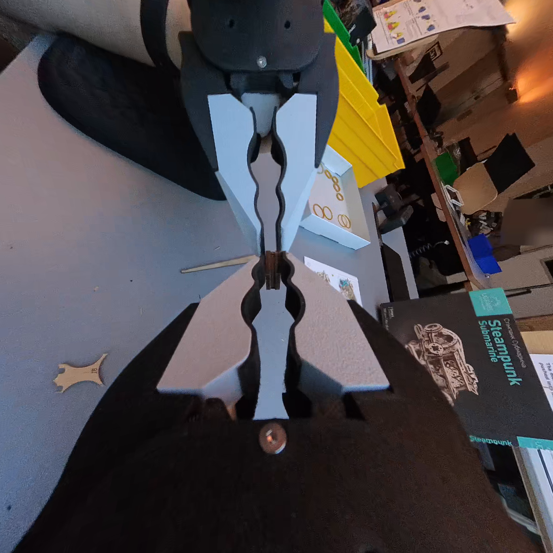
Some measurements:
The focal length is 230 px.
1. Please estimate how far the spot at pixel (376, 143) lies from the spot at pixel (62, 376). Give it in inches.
21.3 in
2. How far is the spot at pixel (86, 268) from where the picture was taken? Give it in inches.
6.6 in
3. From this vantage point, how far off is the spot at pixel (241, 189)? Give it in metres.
0.144 m
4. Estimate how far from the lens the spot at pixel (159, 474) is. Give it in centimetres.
4.5 cm
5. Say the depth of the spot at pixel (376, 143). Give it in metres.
0.441 m
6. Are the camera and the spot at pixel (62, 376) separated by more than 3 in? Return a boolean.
true
